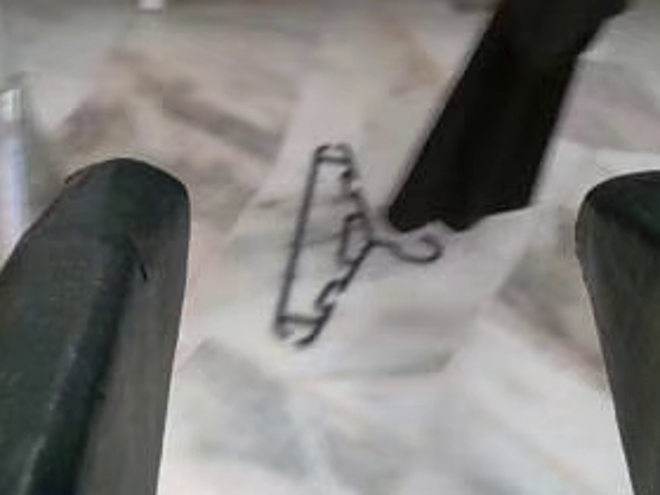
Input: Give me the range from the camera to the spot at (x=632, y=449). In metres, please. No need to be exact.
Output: 0.09 metres
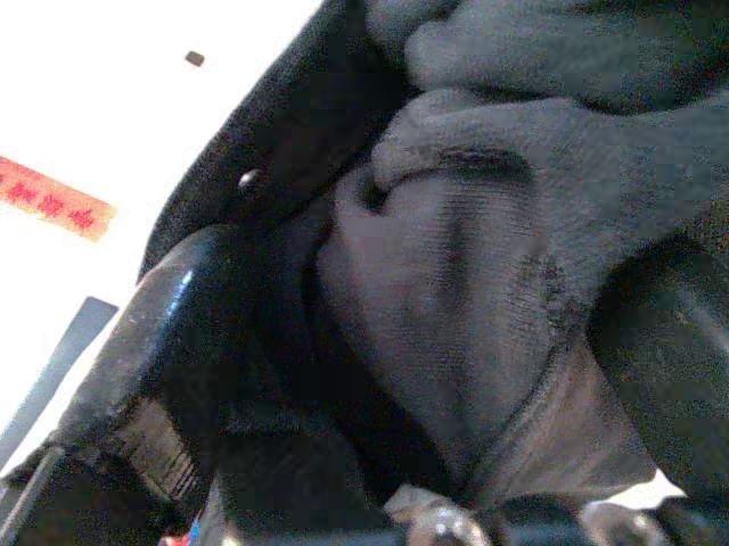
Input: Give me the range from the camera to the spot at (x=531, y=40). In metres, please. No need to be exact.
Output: 0.07 metres
